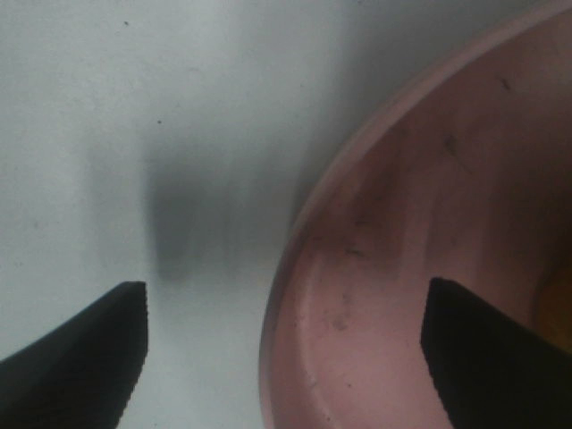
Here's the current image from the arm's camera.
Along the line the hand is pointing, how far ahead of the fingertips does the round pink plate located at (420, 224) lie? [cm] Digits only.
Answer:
0.5
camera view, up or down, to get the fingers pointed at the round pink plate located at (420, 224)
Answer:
up
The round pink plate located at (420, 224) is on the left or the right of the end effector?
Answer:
right
